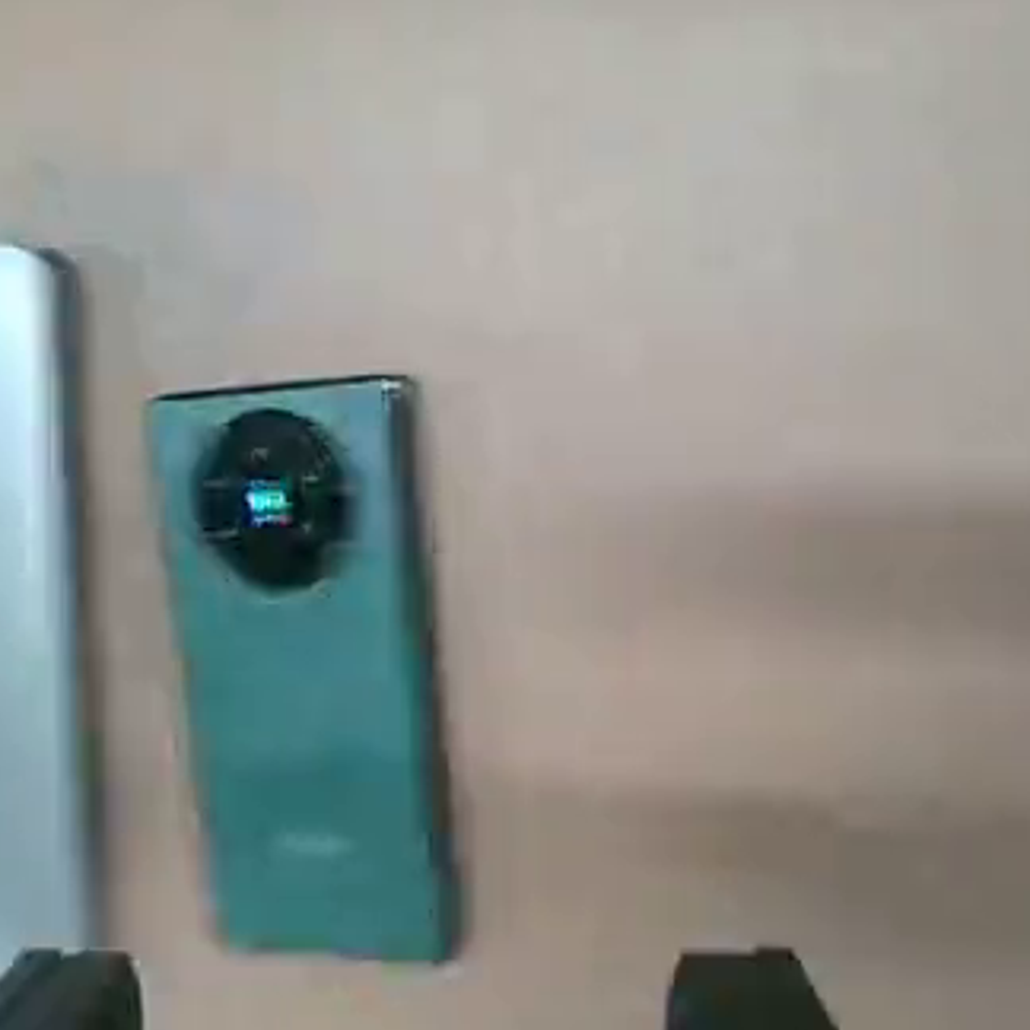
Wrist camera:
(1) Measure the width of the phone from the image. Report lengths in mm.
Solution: ~69 mm
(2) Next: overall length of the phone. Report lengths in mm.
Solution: ~152 mm
